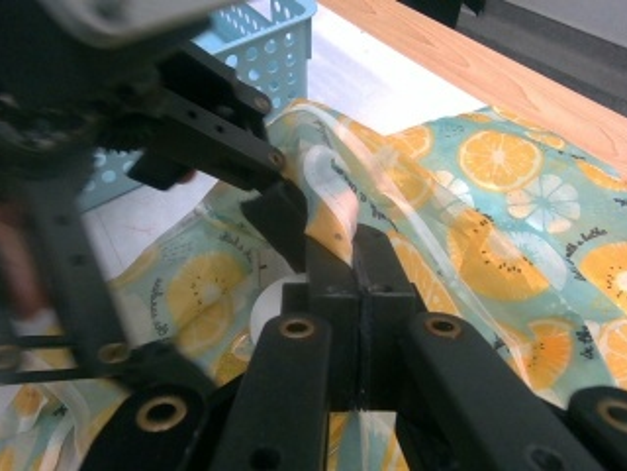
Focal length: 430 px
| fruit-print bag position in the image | (518,197) |
